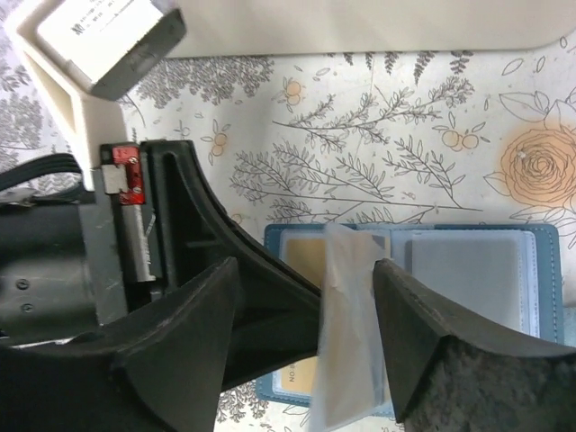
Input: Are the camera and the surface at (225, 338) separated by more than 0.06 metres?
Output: Yes.
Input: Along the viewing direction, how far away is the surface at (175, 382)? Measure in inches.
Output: 3.3 inches.
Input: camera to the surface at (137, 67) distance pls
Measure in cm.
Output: 14.3 centimetres.
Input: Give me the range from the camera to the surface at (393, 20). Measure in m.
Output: 0.234 metres.
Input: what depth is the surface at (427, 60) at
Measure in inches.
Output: 8.8 inches.
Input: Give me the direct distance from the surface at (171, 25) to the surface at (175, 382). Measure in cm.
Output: 11.9 centimetres.
